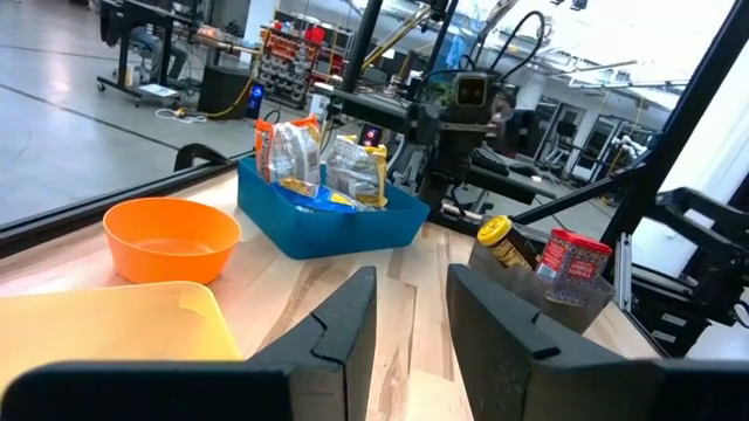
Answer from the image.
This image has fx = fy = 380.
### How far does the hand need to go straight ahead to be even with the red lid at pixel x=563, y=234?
Looks like 32.6 centimeters.

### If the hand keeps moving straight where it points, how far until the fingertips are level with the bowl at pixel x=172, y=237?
27.6 centimeters along the approach axis.

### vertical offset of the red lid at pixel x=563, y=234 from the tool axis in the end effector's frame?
It's 12.3 centimeters down in the gripper's frame.

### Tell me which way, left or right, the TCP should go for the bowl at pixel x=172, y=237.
Left for the bowl at pixel x=172, y=237.

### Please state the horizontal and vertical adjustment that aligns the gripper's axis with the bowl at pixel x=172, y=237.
It's 23.2 centimeters to the left and 10.7 centimeters down in the gripper's frame.

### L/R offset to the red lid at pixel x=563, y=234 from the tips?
Around 21.3 centimeters to the right.

